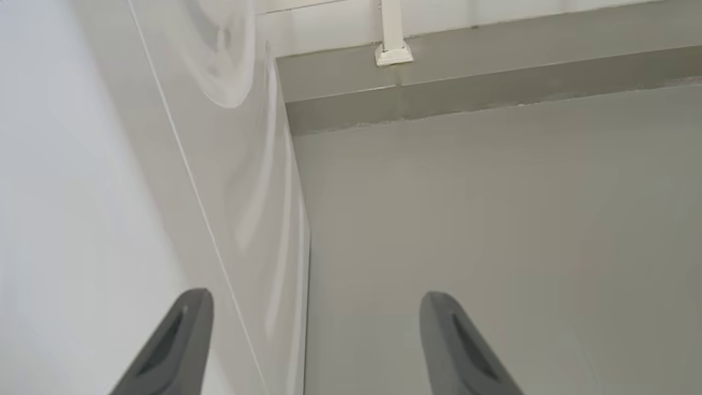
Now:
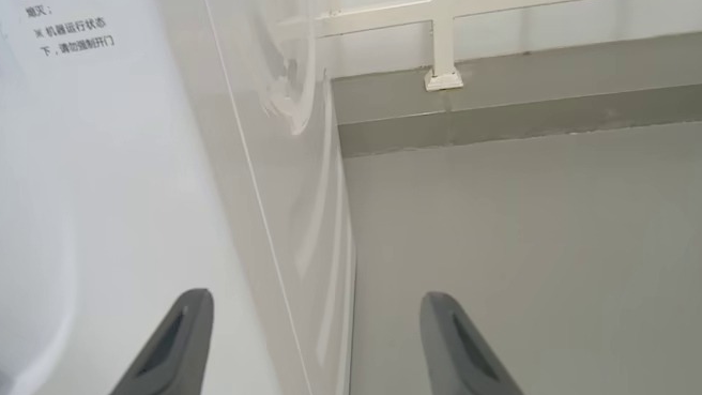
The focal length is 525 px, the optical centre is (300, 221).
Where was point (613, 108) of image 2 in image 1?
[559, 79]
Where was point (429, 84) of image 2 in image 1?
[379, 59]
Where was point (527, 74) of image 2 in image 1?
[476, 47]
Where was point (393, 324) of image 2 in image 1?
[348, 298]
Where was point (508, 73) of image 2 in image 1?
[458, 47]
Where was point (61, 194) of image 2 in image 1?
out of view
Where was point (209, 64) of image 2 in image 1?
[120, 23]
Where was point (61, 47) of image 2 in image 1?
out of view
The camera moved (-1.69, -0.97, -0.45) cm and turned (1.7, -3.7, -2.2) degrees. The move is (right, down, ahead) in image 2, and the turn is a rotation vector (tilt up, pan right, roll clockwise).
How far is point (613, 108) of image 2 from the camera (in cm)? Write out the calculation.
Same point in image 1: (559, 79)
Lens distortion: small
Corrected for the turn = (559, 79) rotated by (-1.7, 3.7, 2.2) degrees = (606, 102)
Disparity in x = 606 - 613 = -7 px, too small to triangulate
Depth: about 89.7 cm
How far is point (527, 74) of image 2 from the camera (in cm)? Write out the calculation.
Same point in image 1: (476, 47)
Lens distortion: small
Corrected for the turn = (476, 47) rotated by (-1.7, 3.7, 2.2) degrees = (519, 68)
Disparity in x = 519 - 527 = -8 px, too small to triangulate
Depth: about 100.8 cm
